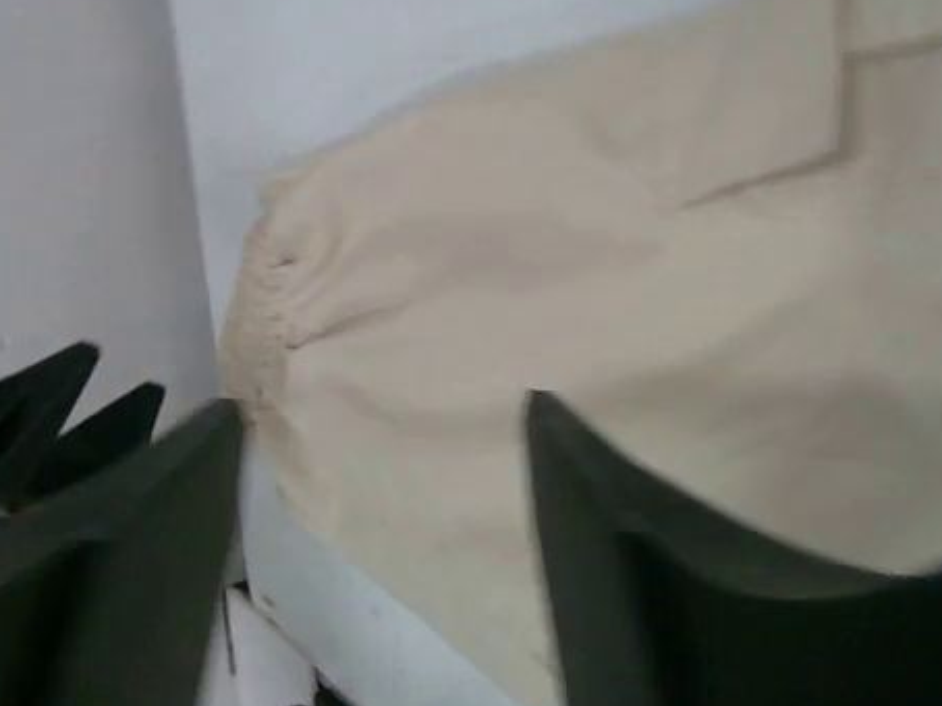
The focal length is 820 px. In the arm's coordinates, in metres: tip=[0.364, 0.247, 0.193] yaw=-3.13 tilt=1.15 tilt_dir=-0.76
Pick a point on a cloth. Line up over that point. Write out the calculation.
Cloth: at (766, 227)
Spot straight below the gripper: (858, 315)
Error right in the picture ≈ -0.030 m
Error up in the picture ≈ 0.022 m
Picture right, in the arm's axes = (cos(yaw), sin(yaw)) = (cos(-3.13), sin(-3.13)) = (-1.000, -0.012)
Picture up, in the arm's axes = (-sin(yaw), cos(yaw)) = (0.012, -1.000)
Move = error right * picture right + error up * picture up = -0.030 * (-1.000, -0.012) + 0.022 * (0.012, -1.000) = (0.030, -0.022) m
Goal = tip + move = (0.364, 0.247) + (0.030, -0.022) = (0.394, 0.225) m
Length of the move = sqrt(0.030^2 + (-0.022)^2) = 0.037 m
Lined up before the move (within 0.02 m)? 0.037 >= 0.02, so no
